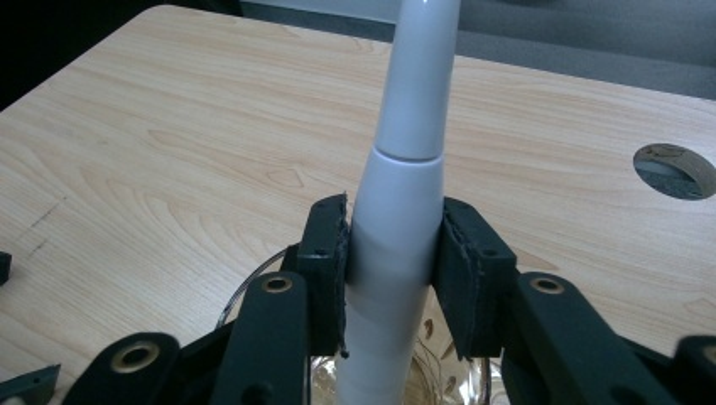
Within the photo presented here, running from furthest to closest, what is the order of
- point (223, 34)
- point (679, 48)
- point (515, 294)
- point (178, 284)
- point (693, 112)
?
point (679, 48), point (223, 34), point (693, 112), point (178, 284), point (515, 294)

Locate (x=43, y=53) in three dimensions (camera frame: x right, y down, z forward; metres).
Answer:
(-0.863, -0.409, 1.002)

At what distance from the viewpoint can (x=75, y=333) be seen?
0.708 ft

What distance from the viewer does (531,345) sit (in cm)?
6.2

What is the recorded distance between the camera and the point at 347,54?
349 millimetres

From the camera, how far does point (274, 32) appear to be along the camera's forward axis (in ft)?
1.26

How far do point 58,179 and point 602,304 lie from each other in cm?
38.8

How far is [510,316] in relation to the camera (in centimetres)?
7.2

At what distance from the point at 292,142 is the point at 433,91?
0.23 meters

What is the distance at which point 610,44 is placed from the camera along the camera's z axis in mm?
1203

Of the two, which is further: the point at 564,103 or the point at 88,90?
the point at 88,90

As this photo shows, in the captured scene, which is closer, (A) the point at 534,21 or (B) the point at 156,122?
(B) the point at 156,122

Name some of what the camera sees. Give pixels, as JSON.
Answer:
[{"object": "clear glass", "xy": [439, 363]}]

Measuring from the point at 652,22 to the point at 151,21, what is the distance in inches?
61.32

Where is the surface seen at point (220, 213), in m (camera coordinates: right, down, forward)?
(-0.096, 0.008, 0.256)

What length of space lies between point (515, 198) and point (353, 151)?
119mm

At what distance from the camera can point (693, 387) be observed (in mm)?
55

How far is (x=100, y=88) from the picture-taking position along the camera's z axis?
13.84 inches
